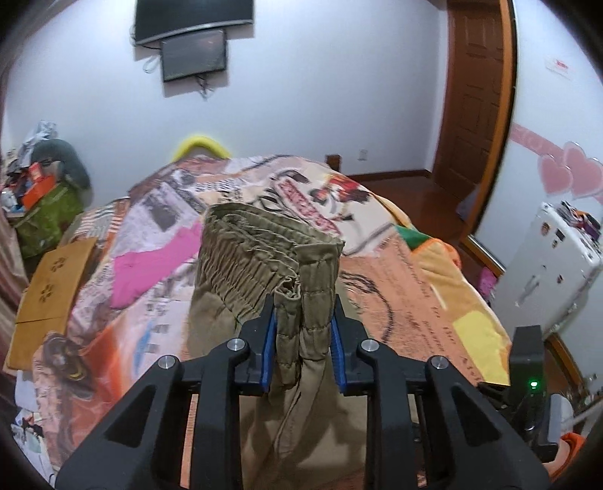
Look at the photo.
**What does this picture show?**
It shows your black gripper pinching an olive-khaki garment above a bed with a busy printed cover, in a room with pale walls and a brown door.

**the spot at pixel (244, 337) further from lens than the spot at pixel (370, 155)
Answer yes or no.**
no

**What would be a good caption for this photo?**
A robot gripper holds a khaki garment over a colourful bed.

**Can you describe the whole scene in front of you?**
I'm in a bedroom, with my two black gripper fingers holding up a piece of olive-khaki clothing that has a gathered, elastic-looking waistband. Below and behind it is a bed with a colourful printed cover and a pink cloth lying on it. Beyond the bed are a pale wall with dark screens mounted on it, a brown wooden door, and pink heart decorations on the right-hand wall.

